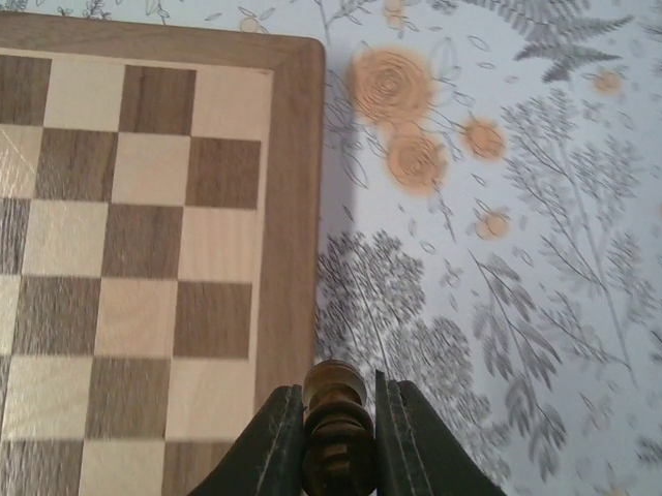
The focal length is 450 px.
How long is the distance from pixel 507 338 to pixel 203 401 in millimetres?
142

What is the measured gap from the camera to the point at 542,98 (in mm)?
235

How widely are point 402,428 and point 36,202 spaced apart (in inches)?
6.91

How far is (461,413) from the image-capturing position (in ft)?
0.672

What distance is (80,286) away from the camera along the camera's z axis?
0.175m

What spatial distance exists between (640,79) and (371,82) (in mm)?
152

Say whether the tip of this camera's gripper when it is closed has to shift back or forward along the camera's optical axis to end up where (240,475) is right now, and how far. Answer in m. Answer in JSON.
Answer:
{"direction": "back", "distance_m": 0.037}

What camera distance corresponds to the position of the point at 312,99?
197 mm

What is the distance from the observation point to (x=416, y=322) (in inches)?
8.26

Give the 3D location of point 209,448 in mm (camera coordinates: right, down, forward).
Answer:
(-47, 78, 170)

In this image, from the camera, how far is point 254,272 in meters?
0.183

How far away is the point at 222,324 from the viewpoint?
17.8 cm

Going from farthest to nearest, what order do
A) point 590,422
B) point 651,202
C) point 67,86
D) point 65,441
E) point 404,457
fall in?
point 651,202
point 590,422
point 67,86
point 65,441
point 404,457

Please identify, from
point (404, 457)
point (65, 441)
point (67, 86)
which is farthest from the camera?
point (67, 86)

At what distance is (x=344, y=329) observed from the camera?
0.206 m

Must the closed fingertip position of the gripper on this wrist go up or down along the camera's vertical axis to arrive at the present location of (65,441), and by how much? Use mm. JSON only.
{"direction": "down", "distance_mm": 38}

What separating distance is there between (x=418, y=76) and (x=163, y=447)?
8.18 inches

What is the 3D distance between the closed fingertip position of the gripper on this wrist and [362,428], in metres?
0.007

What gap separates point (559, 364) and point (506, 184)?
0.092 m

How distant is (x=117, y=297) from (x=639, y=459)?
9.82 inches

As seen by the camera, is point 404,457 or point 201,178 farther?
point 201,178

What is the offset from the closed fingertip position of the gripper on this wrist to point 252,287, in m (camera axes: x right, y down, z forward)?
(-0.035, -0.019, 0.087)

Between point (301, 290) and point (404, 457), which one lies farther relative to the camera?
point (301, 290)

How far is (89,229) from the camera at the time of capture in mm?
179

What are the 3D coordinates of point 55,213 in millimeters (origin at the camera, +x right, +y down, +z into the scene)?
(-111, -14, 179)

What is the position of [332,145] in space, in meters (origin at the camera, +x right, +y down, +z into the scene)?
(0.001, -0.051, 0.220)

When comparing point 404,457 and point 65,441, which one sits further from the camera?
point 65,441
